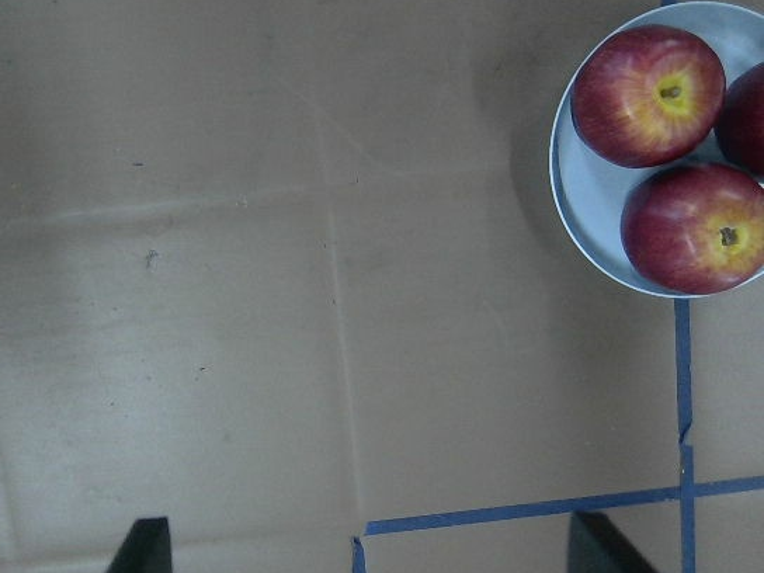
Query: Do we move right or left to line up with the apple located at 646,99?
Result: right
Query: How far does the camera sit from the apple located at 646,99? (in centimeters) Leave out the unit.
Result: 35.1
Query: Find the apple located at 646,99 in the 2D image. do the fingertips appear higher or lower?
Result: lower
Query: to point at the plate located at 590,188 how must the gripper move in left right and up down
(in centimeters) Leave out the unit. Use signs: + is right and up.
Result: (16.2, 10.0)
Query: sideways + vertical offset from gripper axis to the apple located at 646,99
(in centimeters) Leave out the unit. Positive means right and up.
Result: (16.4, 14.4)
